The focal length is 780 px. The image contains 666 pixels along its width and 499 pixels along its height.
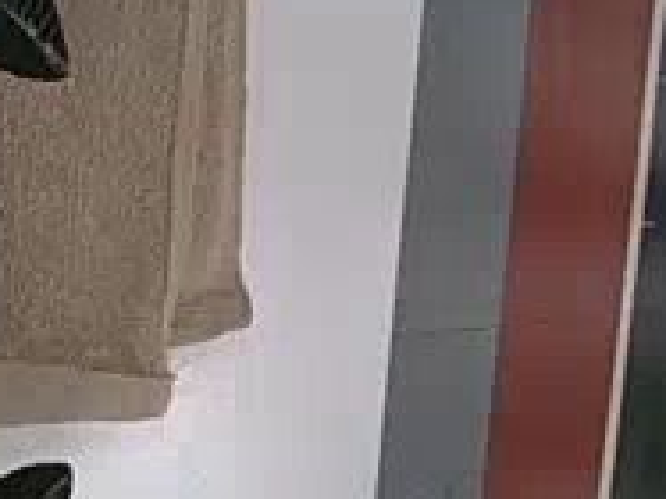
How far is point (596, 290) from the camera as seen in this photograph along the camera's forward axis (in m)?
2.490

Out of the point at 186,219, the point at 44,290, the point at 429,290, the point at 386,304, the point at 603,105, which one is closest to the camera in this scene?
the point at 44,290

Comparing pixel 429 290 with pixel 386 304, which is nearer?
pixel 386 304

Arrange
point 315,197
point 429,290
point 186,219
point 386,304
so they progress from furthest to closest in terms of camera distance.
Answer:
1. point 429,290
2. point 386,304
3. point 315,197
4. point 186,219

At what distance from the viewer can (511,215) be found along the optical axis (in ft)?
6.628

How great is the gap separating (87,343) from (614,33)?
97.69 inches

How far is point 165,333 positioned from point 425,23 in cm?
152.9

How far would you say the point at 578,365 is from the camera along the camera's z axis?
2.450 metres

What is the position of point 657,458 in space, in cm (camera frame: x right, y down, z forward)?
(137.0, 88.1, 316.7)

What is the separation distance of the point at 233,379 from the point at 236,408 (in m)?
0.011

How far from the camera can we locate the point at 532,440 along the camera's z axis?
7.381ft

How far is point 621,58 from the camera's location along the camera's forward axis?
245.4cm

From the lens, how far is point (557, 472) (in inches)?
94.70

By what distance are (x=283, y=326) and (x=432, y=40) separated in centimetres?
148.6

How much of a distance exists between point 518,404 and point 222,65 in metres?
2.043

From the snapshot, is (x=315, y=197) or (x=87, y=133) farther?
(x=315, y=197)

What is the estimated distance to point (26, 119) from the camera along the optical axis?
0.709 ft

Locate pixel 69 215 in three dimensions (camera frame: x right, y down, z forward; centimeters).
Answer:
(-7.5, -0.9, 22.4)

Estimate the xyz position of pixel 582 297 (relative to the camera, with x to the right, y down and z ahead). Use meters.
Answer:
(0.793, 0.153, 2.413)

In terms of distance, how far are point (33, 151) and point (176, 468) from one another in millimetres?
122

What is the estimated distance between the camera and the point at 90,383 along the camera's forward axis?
0.219 m

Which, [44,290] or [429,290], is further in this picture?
[429,290]

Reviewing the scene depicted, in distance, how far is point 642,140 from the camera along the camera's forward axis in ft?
8.736
